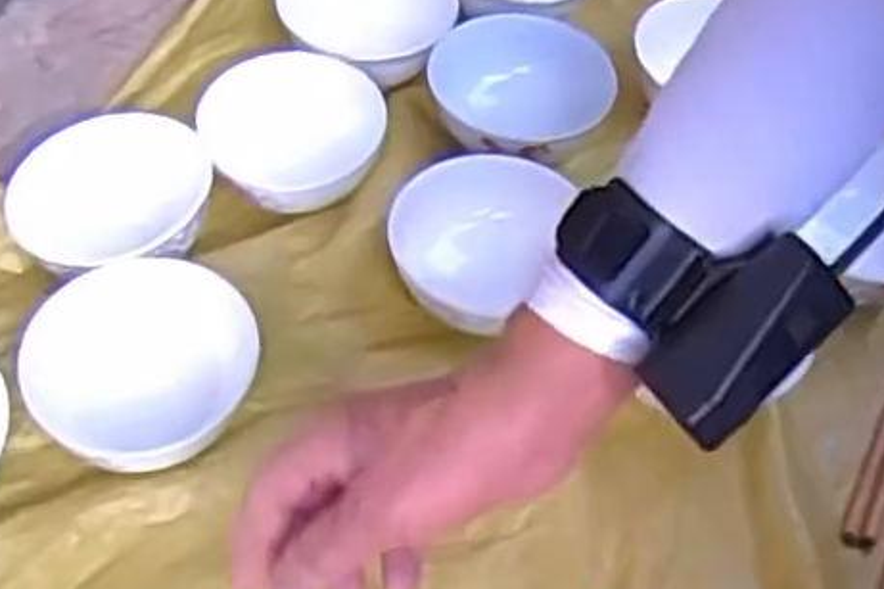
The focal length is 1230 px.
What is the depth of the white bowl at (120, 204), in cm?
67.8
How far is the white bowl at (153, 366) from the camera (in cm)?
62.5
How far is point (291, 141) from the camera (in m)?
0.706
